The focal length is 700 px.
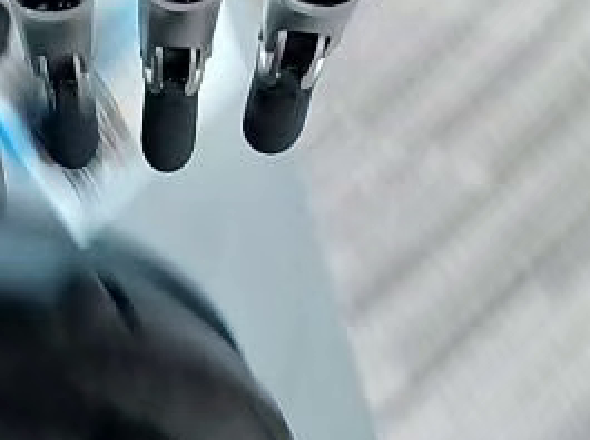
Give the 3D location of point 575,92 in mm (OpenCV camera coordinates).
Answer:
(274, -124, 859)

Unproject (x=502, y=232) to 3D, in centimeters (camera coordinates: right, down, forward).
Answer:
(19.1, 1.7, 76.7)

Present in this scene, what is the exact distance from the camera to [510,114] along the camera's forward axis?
0.851 meters

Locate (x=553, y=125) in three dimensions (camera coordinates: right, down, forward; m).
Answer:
(0.249, -0.089, 0.836)

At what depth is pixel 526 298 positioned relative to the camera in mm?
717

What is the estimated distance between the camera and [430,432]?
65.1 centimetres

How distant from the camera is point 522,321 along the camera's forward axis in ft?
2.312

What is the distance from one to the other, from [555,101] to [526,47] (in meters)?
0.084

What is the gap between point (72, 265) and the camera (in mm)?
172

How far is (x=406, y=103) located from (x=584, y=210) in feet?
0.718

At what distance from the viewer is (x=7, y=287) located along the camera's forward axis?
0.158 metres

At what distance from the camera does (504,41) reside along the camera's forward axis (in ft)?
3.007

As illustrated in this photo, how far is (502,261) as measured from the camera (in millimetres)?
747

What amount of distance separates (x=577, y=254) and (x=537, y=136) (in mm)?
144

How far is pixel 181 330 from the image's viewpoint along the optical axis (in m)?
0.218

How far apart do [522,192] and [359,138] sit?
0.570 feet
